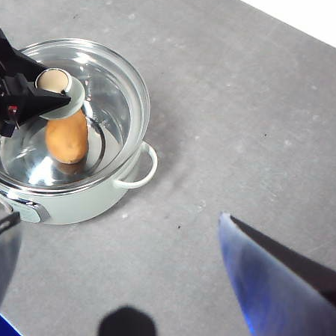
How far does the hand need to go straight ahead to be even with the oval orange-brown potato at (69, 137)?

Approx. 33.5 centimeters.

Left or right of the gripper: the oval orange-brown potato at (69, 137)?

Left.

